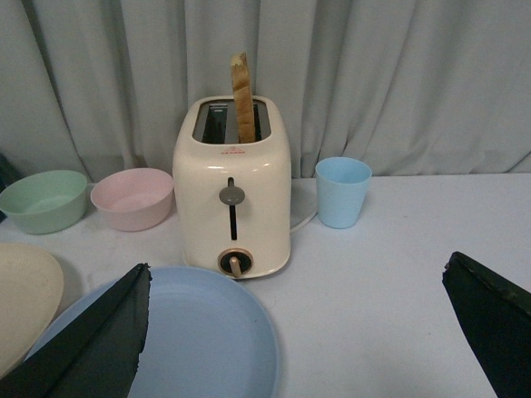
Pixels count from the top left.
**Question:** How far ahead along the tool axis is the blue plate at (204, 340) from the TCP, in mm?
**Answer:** 162 mm

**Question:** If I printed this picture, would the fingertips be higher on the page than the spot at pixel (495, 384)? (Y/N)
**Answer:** Y

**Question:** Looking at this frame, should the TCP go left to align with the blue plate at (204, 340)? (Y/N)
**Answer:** Y

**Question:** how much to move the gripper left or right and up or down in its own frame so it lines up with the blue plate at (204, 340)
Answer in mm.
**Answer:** 58 mm left, 251 mm down

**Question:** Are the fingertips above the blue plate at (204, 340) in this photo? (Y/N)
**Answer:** Y

